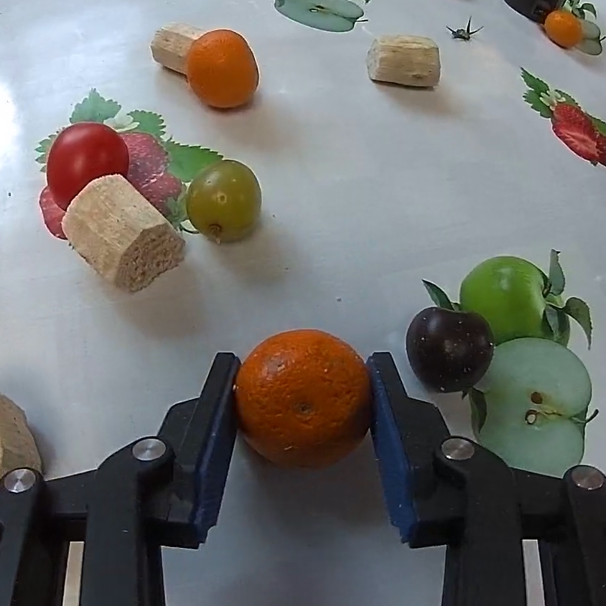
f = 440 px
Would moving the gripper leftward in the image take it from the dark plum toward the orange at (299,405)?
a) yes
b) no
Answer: a)
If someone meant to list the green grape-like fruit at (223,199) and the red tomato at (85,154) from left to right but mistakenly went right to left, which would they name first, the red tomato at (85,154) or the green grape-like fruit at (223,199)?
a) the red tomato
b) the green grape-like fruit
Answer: b)
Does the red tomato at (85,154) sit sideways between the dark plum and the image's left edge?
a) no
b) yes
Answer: b)
